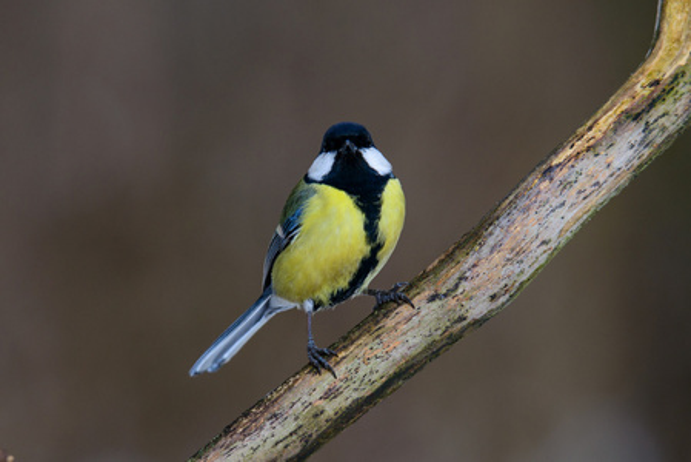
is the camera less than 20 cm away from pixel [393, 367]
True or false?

false

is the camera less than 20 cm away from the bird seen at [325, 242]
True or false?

false

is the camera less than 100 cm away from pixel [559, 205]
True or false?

true

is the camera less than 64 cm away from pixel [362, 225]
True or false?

true

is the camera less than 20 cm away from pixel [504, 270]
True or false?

false

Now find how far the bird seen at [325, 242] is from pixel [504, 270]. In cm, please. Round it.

8 cm

